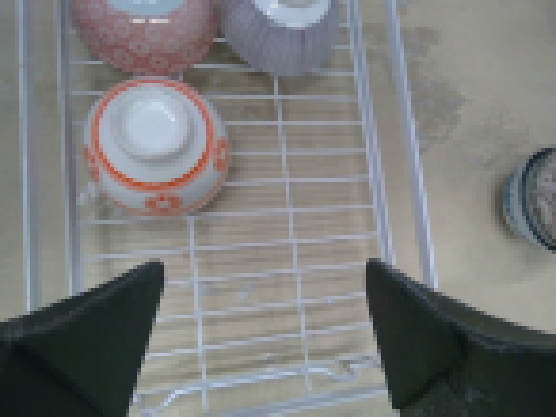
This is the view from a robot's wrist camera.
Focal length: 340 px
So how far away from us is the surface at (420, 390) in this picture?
It's 9.2 cm away.
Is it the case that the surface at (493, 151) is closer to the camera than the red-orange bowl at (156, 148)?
No
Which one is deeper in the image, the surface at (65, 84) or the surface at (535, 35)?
The surface at (535, 35), I'd say.
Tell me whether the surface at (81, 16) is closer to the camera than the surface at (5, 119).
Yes
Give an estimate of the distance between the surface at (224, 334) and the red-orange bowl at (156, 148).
It comes to 18.6 cm.
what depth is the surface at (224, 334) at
That's 31.5 cm.
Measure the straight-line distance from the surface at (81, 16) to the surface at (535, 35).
Just about 53.7 cm.
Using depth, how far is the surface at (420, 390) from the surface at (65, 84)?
Just about 35.8 cm.
